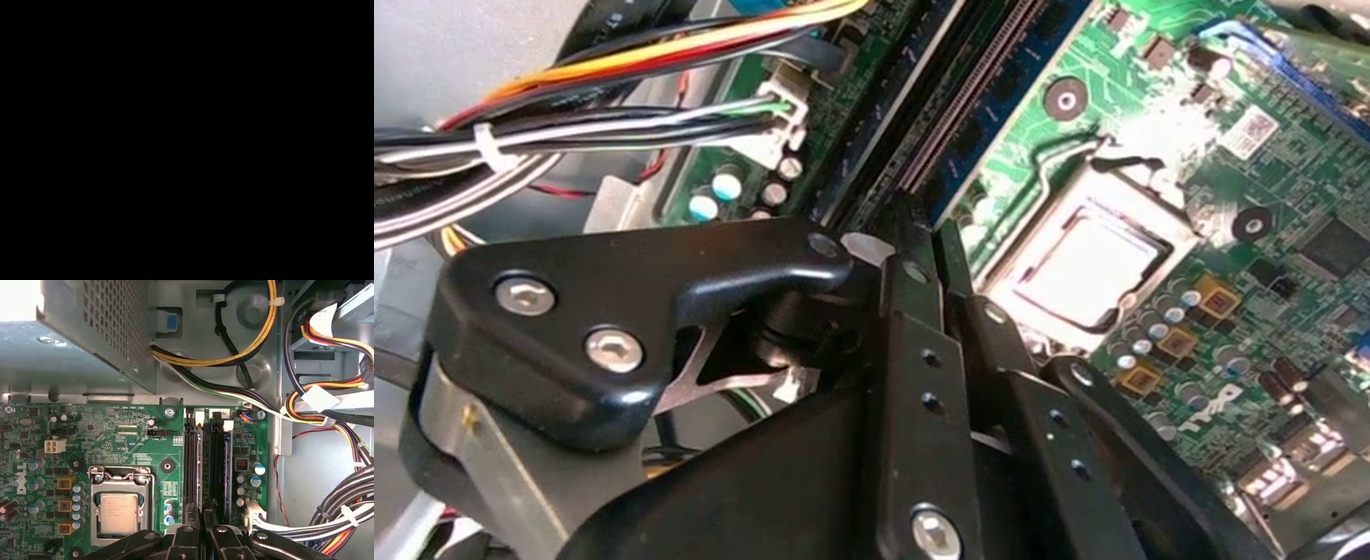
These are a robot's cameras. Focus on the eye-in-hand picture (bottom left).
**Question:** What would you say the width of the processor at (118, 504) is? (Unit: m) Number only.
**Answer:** 0.032

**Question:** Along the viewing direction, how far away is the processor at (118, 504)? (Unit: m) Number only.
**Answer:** 0.183

